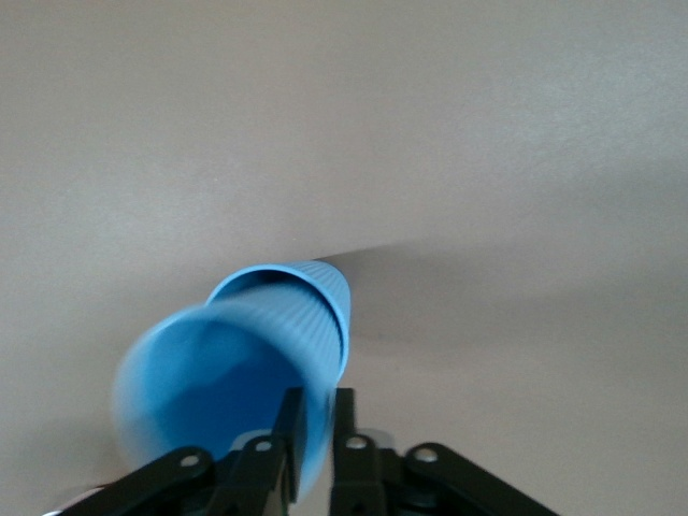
> does point x=393, y=333 sit further than 78 cm away from the lens
nope
> So how far away from us is point x=206, y=82 in this picture, in centimetres? A rough figure will do.
around 30 cm
> Could you estimate how far the held cup at x=214, y=375 is from the camera, in centimetres? A rough figure will do.
around 22 cm
> What is the distance between the camera and point x=607, y=56, in centimetres? A rough figure will do.
around 27 cm
> If I'm looking through this camera, how far away is point x=633, y=373, in centimetres? A rough figure will do.
around 30 cm
> I want to know how far point x=368, y=28 is from the camera. [centimetres] A rough figure will do.
around 28 cm
> Say the depth of point x=348, y=38. [centimetres] A rough figure will do.
around 29 cm
